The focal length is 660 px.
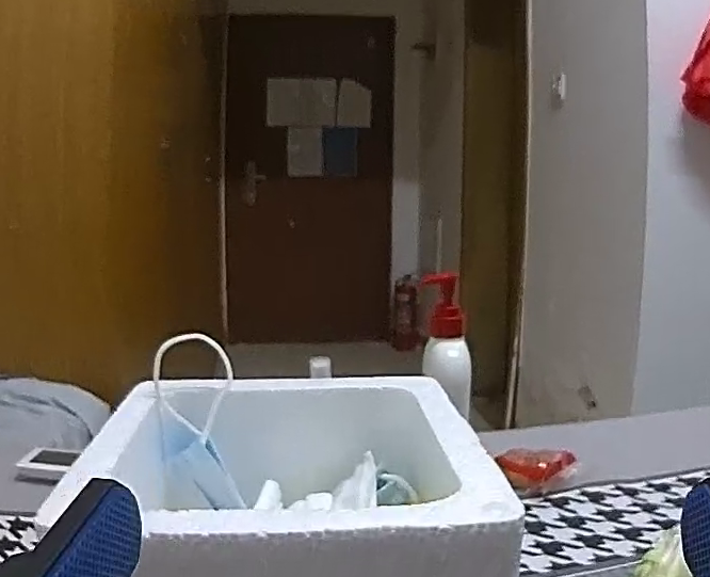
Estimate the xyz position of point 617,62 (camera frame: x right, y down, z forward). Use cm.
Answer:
(69.5, -61.0, 158.7)

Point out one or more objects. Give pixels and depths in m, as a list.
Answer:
- blue face mask (189, 457): 0.339 m

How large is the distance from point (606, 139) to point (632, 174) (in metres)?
0.178

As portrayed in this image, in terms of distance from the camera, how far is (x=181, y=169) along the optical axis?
8.174 feet

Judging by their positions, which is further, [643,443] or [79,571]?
[643,443]

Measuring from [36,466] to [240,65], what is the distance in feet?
12.055

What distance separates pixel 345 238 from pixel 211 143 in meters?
1.117

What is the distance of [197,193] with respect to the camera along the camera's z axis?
9.754ft

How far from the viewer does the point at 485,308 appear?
9.975 ft

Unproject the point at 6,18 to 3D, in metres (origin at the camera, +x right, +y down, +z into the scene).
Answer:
(-0.866, -0.654, 1.353)

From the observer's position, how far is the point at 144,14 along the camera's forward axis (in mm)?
1666

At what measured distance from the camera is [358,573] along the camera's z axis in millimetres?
209

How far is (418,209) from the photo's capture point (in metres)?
4.101

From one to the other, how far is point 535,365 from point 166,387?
2.005 meters

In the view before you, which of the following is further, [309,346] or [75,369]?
[309,346]

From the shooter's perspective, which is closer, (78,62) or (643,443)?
(643,443)

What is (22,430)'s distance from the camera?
1251 millimetres

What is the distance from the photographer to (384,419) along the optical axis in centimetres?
36.6
